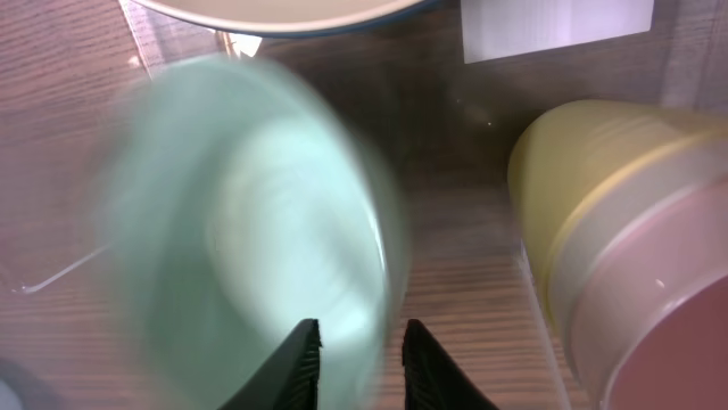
the pink cup near (648,334) in-plane TCP correction (cm) = right by 5.1 / up by 2.3
